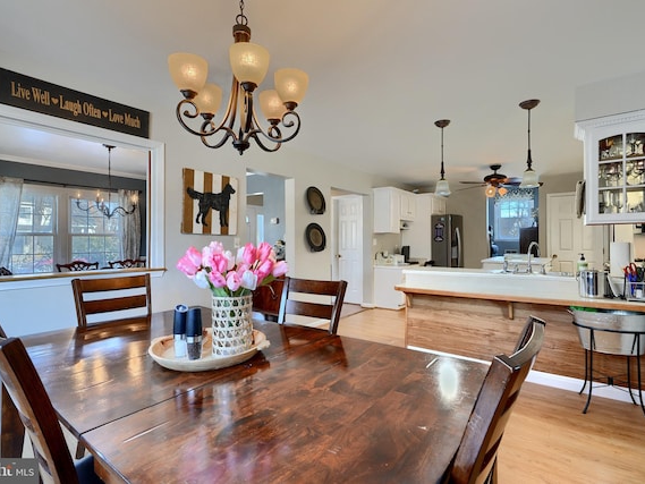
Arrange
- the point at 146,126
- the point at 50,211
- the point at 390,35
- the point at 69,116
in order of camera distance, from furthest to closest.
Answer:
the point at 50,211 > the point at 146,126 > the point at 69,116 > the point at 390,35

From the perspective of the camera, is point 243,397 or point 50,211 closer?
point 243,397

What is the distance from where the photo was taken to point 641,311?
230 centimetres

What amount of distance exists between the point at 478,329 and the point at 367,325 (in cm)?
183

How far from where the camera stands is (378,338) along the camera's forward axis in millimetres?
4156

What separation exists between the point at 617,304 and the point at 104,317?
3896 millimetres

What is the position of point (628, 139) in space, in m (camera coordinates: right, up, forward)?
(2.35, 0.78, 2.58)

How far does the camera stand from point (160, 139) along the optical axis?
9.76 feet

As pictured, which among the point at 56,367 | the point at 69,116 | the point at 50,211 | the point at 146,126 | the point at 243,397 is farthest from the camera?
the point at 50,211

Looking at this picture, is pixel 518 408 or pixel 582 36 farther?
pixel 518 408

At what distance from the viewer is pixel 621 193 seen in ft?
8.56

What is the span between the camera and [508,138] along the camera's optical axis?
4051mm

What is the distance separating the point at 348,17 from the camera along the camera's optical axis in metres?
1.82

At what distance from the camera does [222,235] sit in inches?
135

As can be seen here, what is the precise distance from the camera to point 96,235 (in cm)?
619

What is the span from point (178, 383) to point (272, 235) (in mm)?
4944

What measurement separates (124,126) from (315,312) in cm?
226

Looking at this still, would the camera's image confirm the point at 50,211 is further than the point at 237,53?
Yes

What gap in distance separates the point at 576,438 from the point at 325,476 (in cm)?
223

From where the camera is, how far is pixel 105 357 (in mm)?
1273

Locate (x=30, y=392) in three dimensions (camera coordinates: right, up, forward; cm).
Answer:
(-63, -32, 72)

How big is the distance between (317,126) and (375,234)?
3.06 metres

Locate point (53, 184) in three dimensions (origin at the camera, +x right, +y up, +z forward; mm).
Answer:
(-4426, 954, 5549)
